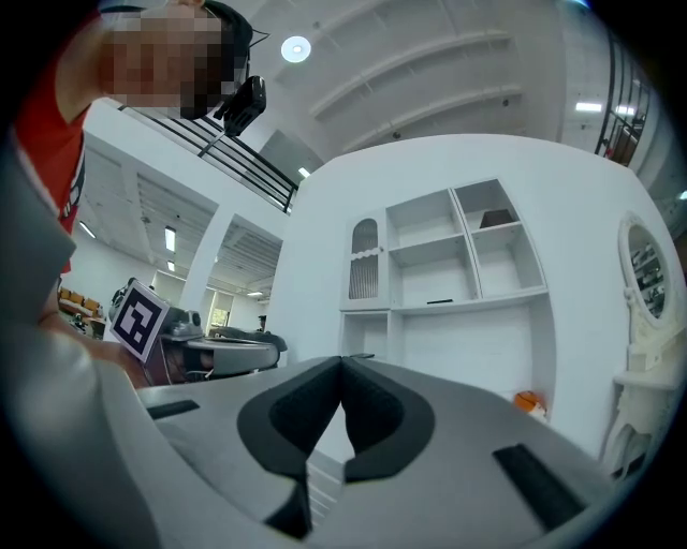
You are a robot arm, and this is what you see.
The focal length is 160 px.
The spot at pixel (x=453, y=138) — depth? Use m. about 1.097 metres
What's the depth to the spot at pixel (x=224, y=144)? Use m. about 1.653 metres
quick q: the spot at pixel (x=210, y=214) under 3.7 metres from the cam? yep
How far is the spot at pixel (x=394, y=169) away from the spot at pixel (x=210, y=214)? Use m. about 2.443 metres
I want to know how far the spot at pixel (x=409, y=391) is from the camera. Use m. about 0.061 metres
